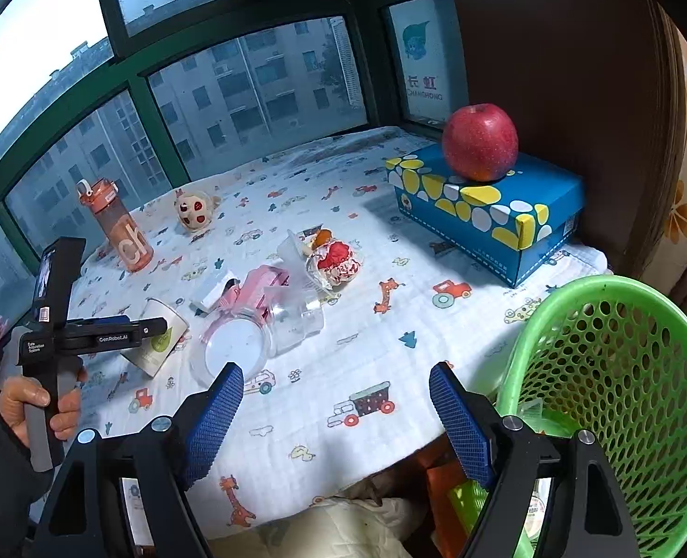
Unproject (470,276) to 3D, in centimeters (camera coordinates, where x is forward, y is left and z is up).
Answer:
(29.1, -13.8, 0.3)

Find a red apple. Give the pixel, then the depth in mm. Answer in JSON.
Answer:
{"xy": [480, 141], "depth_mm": 233}

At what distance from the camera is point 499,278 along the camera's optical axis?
280 mm

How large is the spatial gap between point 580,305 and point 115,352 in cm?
58.7

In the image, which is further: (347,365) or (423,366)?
(347,365)

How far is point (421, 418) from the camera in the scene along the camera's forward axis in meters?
0.197

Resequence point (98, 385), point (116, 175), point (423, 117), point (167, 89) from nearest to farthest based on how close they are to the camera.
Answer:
point (98, 385)
point (167, 89)
point (116, 175)
point (423, 117)

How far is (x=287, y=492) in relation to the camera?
0.172 metres

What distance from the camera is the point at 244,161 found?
0.736m

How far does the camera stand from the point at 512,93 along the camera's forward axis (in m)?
0.279

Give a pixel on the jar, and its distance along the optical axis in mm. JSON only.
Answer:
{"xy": [242, 352], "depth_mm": 282}

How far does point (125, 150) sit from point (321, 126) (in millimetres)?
570

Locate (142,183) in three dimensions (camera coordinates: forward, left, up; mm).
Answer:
(627, 553, 272)

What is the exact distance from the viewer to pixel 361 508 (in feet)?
0.917

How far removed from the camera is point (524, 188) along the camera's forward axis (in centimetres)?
24.5

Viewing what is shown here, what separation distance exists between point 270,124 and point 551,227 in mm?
732

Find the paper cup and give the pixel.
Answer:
(162, 338)

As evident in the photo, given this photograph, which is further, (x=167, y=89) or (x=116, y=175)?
(x=116, y=175)

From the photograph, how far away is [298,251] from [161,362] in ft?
0.705

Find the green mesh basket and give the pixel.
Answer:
[616, 394]

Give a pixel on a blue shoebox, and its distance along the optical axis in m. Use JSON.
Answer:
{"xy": [489, 211], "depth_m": 0.239}

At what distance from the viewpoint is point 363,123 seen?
809 mm
